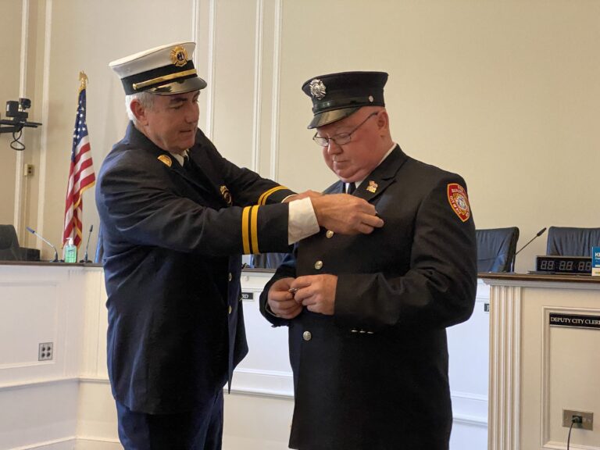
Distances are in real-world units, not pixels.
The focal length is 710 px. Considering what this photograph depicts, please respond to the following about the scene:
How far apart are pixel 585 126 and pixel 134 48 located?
14.4 ft

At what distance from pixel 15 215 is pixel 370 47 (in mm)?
4108

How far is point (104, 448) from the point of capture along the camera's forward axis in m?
4.17

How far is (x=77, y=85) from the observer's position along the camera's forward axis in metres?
7.55

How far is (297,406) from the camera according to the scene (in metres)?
1.65

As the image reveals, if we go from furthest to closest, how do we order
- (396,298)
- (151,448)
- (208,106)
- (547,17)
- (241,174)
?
1. (208,106)
2. (547,17)
3. (241,174)
4. (151,448)
5. (396,298)

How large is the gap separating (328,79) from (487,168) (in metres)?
4.19

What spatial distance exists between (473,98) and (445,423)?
4509 millimetres

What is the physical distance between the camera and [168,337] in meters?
1.76

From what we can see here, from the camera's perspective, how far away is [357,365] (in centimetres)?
157

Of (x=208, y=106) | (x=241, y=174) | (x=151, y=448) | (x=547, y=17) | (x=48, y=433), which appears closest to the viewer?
(x=151, y=448)

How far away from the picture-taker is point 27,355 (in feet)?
13.3

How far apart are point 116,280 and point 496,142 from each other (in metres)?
4.36

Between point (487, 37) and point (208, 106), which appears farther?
point (208, 106)

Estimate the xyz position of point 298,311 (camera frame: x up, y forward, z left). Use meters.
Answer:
(-0.20, 1.65, 0.00)

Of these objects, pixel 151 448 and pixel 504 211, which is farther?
pixel 504 211

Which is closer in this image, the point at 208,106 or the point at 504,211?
the point at 504,211

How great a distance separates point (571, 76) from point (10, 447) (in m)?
4.59

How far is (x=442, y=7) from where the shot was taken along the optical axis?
5848mm

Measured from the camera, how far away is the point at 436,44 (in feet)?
19.3

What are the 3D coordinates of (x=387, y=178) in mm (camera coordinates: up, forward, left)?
(108, 1654, -205)

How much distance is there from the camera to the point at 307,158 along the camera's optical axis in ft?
20.8

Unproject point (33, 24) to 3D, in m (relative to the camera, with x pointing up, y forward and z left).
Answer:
(2.16, 7.68, 2.87)
